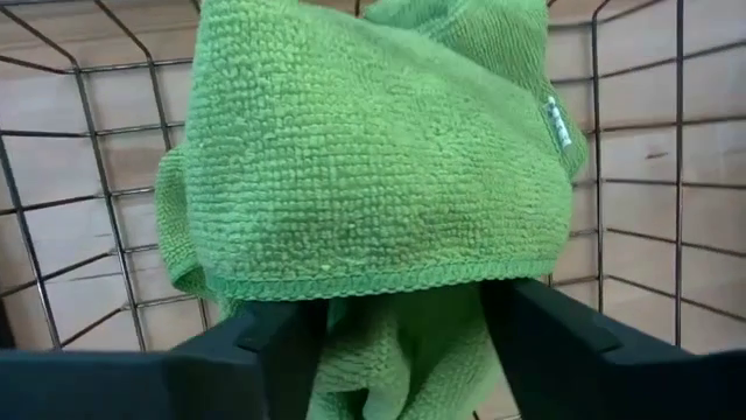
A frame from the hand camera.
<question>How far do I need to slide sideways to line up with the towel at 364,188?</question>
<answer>left 12 millimeters</answer>
